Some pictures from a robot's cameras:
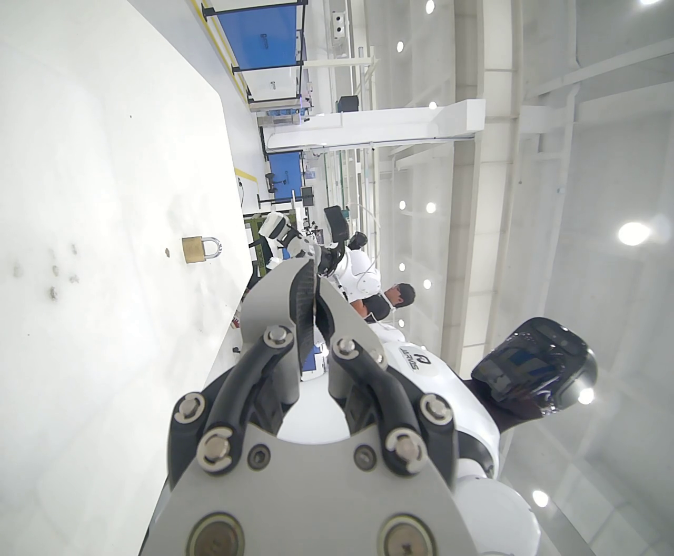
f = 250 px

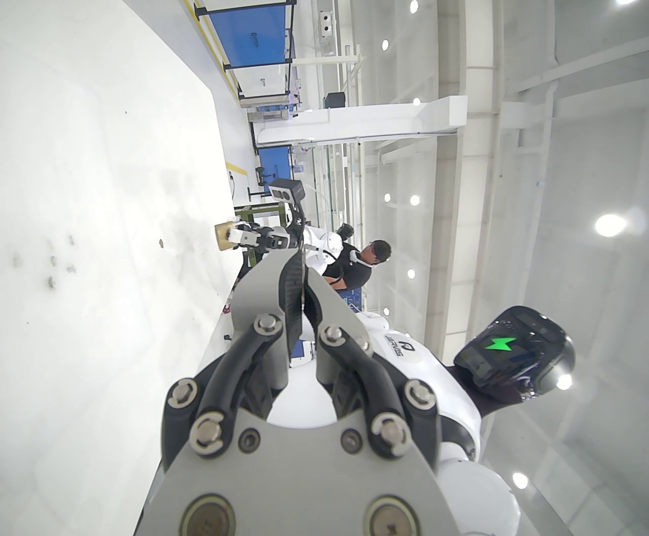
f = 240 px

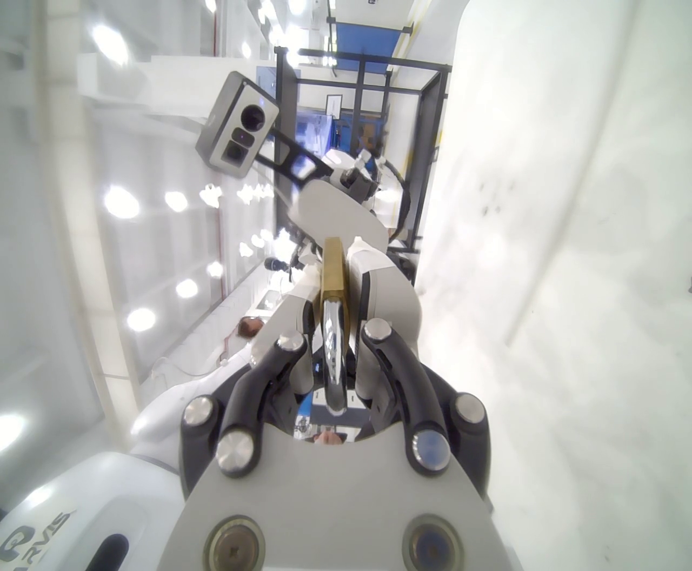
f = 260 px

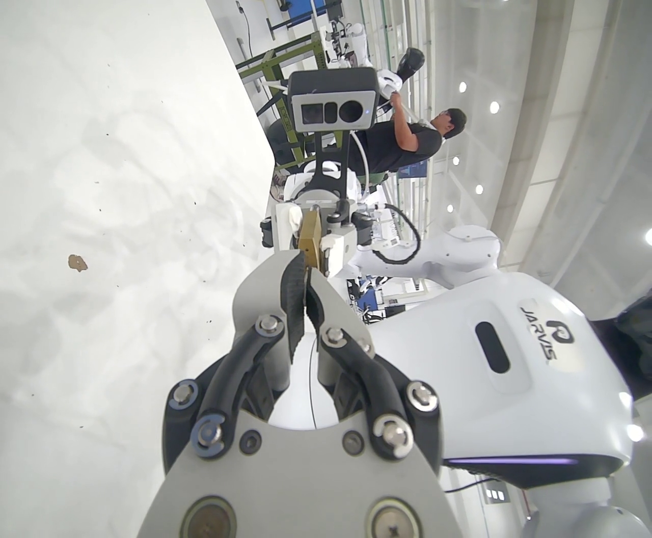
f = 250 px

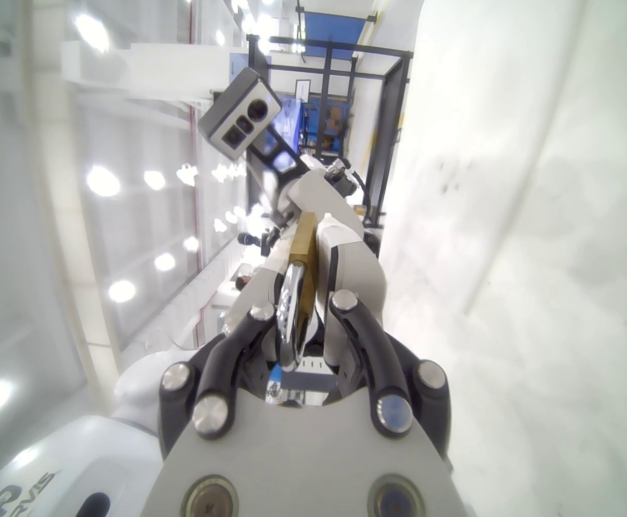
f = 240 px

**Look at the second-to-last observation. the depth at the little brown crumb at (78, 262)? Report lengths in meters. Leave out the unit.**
0.17

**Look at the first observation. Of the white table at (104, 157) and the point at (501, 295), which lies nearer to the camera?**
white table at (104, 157)

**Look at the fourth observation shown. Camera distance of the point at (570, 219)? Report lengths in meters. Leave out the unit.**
3.04

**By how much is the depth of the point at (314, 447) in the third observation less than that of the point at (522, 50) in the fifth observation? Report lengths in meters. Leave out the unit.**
0.12

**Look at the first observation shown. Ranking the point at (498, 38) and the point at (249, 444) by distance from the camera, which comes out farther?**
point at (498, 38)

